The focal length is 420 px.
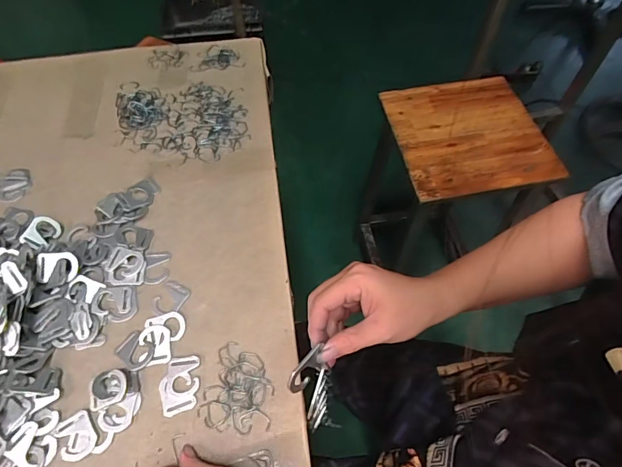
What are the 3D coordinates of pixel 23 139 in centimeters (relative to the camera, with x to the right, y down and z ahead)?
(-44.6, -14.6, 65.0)

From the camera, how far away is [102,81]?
70.9 cm

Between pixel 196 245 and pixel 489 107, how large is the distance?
74.1 centimetres

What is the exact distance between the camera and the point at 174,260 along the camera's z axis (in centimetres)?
53.1

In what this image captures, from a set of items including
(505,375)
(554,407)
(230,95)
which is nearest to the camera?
(554,407)

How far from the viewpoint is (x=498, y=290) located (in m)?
0.377

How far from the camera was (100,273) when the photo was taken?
51.5 cm

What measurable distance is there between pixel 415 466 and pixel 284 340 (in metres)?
0.185

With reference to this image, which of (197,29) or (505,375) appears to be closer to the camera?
(505,375)

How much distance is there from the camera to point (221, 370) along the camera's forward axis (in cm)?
45.5

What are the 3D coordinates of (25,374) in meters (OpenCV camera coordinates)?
(-0.301, 0.148, 0.439)

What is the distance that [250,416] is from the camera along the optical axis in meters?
0.428

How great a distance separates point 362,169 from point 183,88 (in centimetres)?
102.0

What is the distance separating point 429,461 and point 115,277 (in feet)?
1.334

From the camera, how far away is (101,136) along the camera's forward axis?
65.4cm

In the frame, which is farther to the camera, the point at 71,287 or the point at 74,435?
the point at 71,287

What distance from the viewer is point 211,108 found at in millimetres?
675

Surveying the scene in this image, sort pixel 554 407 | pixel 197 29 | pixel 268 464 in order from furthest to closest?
pixel 197 29 > pixel 268 464 > pixel 554 407

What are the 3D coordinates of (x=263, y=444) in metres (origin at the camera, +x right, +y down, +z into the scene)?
(-0.047, 0.209, 0.414)

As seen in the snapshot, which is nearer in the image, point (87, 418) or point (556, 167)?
point (87, 418)

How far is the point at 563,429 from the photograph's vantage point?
270mm

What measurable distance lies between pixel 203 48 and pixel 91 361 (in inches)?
22.23

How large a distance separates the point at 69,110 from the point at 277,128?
3.709 feet
